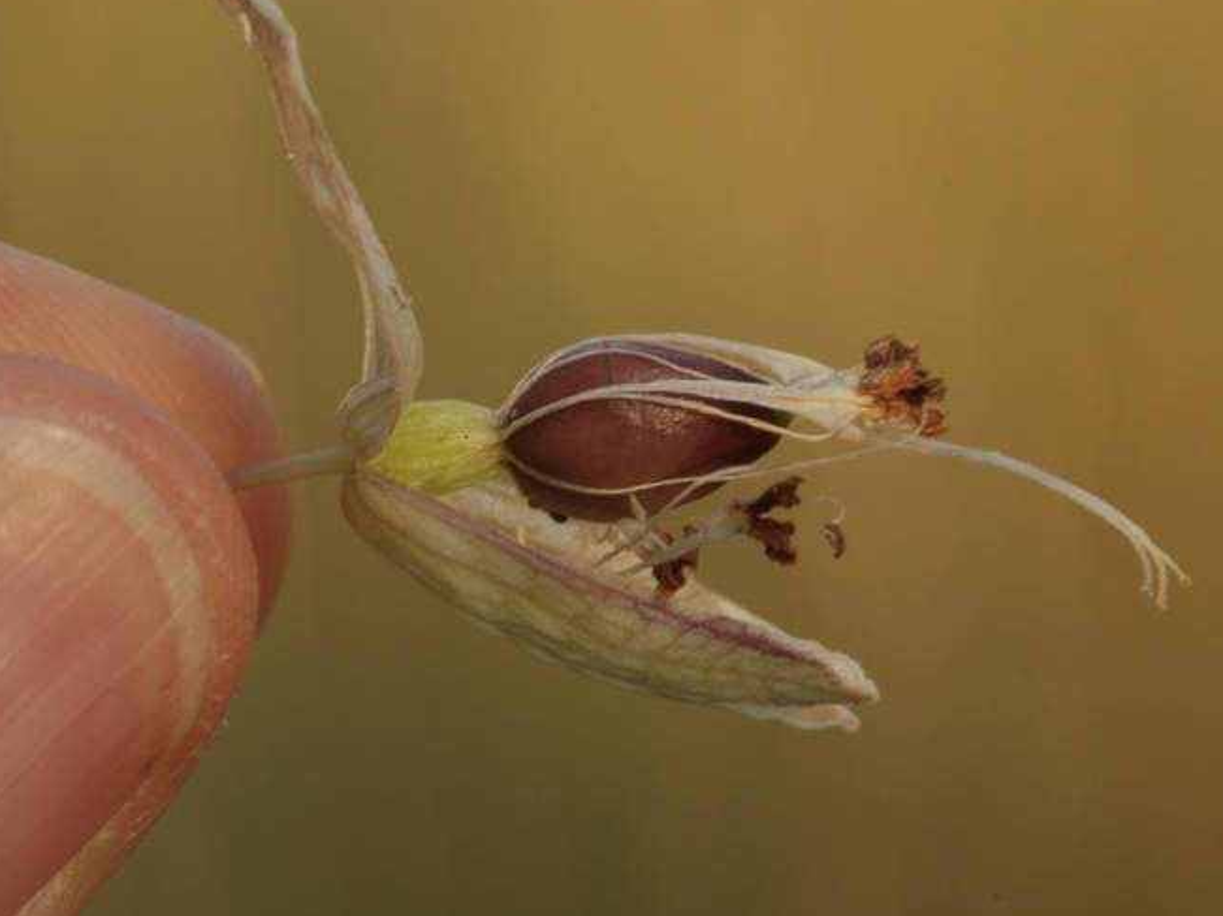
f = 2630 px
[INFO] the curled petal near (597, 604) / the dried seed pod near (604, 465) distance: 0.4 cm.
[INFO] the curled petal near (597, 604) longest dimension: 1.6 cm.
